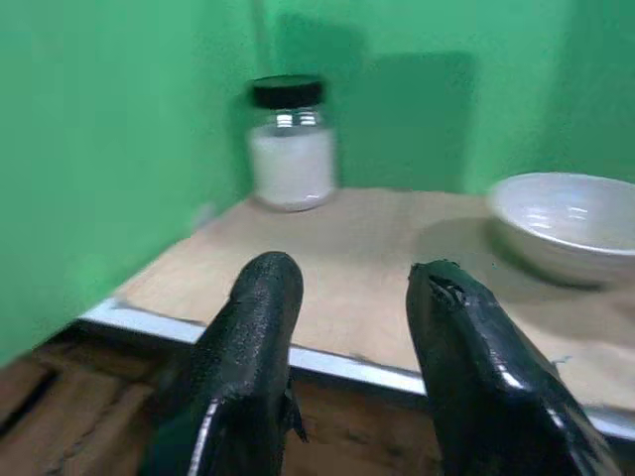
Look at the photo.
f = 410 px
estimated depth of the surface at (479, 286) (millimeters): 77
the surface at (387, 406) observed depth (millimeters): 302
the surface at (361, 257) depth estimate (millimeters): 438
